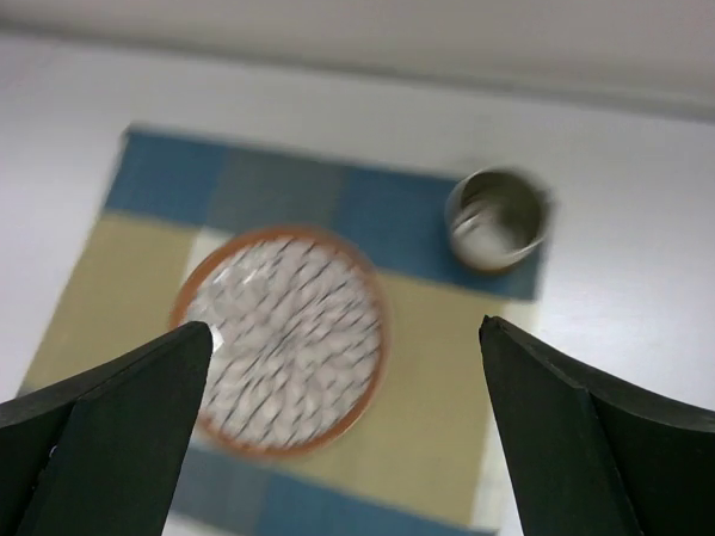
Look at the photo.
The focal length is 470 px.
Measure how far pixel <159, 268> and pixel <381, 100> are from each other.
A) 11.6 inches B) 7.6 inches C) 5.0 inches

A)

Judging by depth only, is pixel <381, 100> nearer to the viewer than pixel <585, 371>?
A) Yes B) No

B)

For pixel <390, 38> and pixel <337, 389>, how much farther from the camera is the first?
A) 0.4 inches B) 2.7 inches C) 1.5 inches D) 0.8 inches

B)

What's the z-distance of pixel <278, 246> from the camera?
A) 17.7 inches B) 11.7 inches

A)

